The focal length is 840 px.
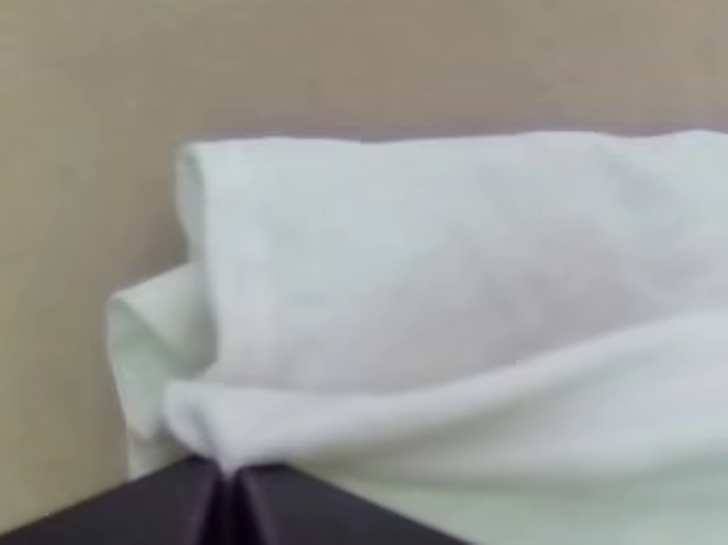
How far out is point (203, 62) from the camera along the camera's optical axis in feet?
0.66

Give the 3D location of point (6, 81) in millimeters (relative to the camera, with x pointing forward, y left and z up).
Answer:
(187, 86, 47)

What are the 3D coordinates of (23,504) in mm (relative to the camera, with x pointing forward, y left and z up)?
(181, 79, -56)

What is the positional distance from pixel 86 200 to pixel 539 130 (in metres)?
0.12

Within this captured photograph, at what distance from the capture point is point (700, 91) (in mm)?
243

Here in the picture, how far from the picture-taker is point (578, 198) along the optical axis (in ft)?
0.66

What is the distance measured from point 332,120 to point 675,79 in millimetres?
111

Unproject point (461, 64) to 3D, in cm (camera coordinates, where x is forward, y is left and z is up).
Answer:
(22.1, -2.7, 5.5)

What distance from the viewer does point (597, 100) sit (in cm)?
23.2

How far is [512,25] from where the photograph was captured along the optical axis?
226mm

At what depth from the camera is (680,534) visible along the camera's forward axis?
8.06 inches

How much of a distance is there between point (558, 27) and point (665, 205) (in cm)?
5.9

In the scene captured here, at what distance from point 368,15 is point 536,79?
0.165 ft

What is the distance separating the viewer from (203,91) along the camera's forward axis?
20.1 cm

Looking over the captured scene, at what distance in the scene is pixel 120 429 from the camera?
189 millimetres

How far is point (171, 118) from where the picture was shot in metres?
0.20
